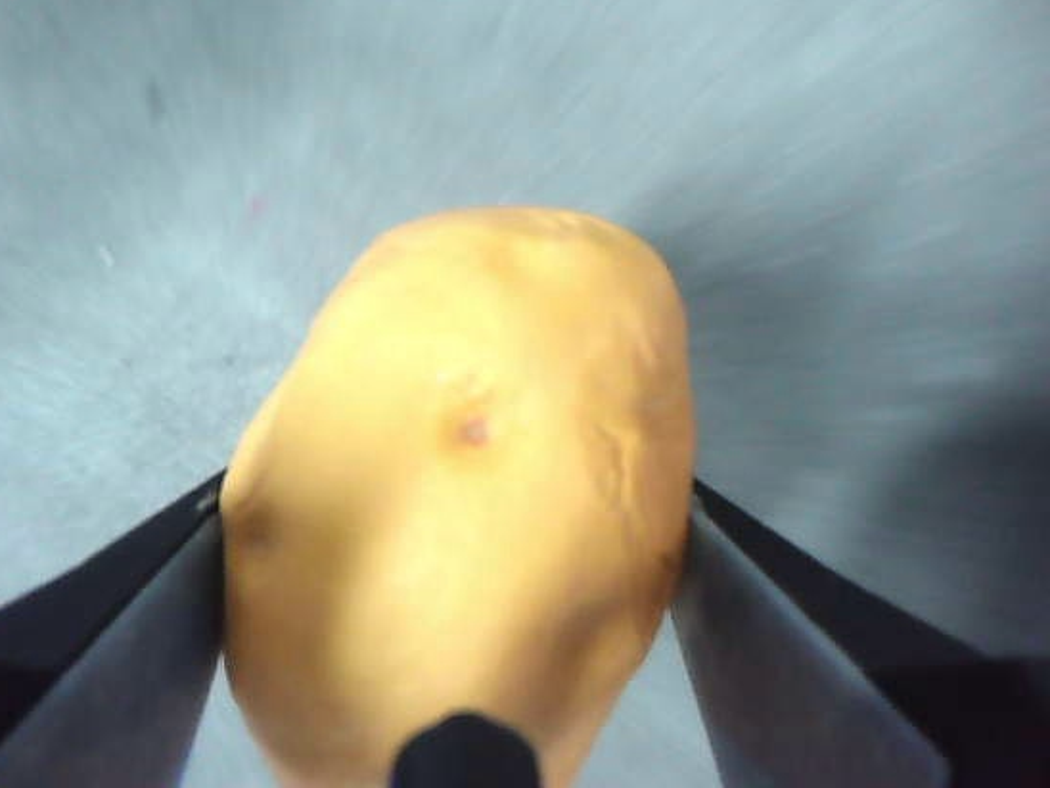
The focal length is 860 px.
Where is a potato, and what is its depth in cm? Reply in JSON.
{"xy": [460, 480], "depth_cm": 9.4}
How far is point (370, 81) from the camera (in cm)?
22.3
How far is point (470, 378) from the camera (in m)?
0.099
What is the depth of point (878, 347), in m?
0.195
